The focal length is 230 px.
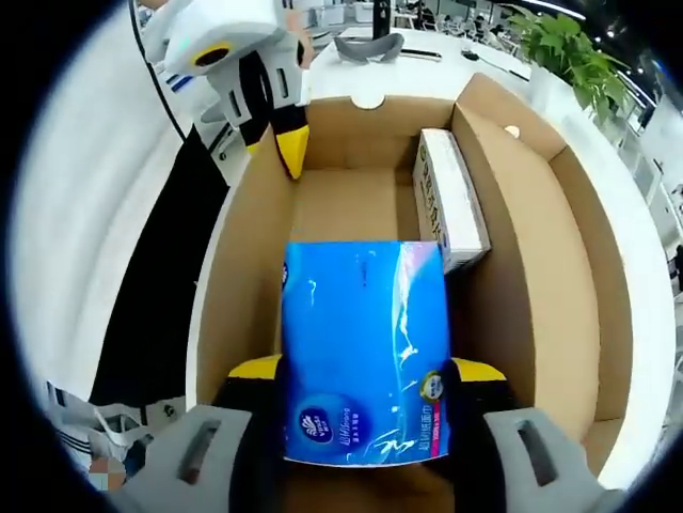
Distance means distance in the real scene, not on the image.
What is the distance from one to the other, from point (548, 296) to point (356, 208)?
171mm

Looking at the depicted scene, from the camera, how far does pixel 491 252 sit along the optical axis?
0.377 feet

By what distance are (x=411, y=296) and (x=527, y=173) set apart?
0.459 ft

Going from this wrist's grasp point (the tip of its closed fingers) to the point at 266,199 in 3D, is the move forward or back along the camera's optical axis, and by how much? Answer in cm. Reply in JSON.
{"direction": "forward", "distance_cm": 2.3}

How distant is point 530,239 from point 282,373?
0.146 metres

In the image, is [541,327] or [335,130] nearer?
[541,327]

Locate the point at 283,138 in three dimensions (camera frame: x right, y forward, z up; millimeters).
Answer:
(-59, 151, 96)

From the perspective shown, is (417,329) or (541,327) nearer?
(541,327)

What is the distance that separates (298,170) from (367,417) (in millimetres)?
188

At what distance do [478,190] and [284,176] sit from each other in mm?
153

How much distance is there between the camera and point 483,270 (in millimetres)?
122

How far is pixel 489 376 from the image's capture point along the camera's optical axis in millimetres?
79

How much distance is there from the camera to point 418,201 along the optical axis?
19.1cm

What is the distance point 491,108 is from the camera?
0.467 ft

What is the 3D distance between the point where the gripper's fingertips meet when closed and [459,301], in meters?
0.072

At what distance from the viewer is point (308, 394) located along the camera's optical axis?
0.096 meters

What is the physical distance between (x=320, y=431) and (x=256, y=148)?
0.576 feet

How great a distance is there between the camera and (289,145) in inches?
6.17

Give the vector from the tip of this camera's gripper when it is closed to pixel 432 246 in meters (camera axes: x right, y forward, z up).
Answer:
(0.033, 0.002, 0.064)

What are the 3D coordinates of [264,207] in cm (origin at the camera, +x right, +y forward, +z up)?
(-6.8, 14.8, 3.8)

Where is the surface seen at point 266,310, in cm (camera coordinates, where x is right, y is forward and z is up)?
(-6.7, 15.1, -3.5)

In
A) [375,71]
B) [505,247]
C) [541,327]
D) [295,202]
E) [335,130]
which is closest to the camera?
[541,327]

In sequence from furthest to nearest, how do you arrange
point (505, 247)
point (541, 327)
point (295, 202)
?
point (295, 202)
point (505, 247)
point (541, 327)

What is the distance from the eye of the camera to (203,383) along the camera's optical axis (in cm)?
7.5

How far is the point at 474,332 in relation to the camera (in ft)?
0.416

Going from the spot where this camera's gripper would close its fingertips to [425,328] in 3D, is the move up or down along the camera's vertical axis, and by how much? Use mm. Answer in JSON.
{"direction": "up", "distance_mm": 20}
